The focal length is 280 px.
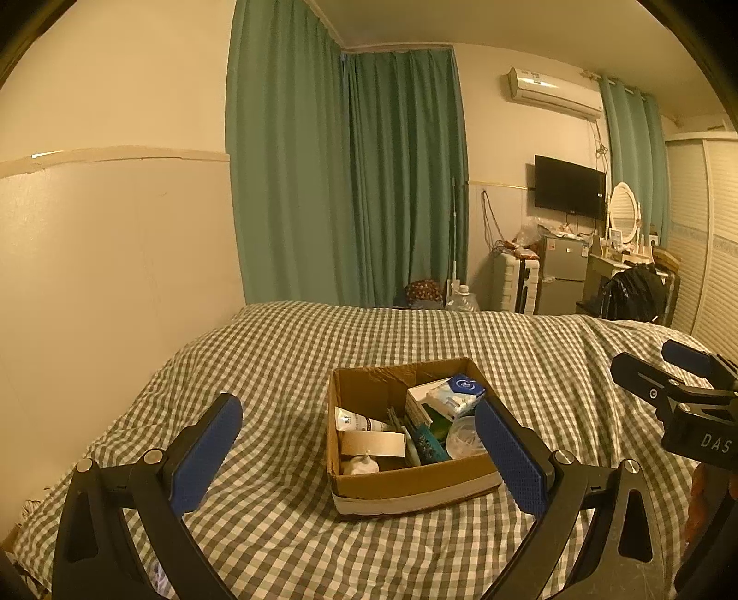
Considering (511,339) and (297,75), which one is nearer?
(511,339)

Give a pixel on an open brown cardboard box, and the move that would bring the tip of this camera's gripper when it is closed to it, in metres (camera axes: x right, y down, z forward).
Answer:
[406,480], offset (0.046, 0.121, 0.104)

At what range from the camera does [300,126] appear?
113.1 centimetres

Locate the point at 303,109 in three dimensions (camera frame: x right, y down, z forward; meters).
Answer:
(-0.273, -1.038, 1.130)

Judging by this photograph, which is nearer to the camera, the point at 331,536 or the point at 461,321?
the point at 331,536

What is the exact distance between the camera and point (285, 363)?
21.74 inches

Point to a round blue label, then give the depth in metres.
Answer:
[464,384], 0.351 metres

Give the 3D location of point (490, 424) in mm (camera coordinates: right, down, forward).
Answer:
(50, 41, 94)

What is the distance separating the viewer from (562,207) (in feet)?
5.55

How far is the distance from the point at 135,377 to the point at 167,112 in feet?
1.96

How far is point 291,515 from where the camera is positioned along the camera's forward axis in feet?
0.80

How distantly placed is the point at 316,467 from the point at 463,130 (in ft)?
7.67

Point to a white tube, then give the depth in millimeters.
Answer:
[358, 420], 350 millimeters

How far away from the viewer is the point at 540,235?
168.4 cm

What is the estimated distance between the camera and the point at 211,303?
68.2 cm

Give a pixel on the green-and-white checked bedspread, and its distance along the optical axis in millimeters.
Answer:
[286, 360], 560 millimeters

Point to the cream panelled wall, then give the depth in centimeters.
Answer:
[116,259], 37.8 centimeters

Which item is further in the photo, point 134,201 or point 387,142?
point 387,142

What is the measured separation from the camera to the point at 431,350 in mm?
585

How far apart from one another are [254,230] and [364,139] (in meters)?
1.57

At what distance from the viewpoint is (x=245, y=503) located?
9.37 inches

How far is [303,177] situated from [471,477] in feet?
4.40
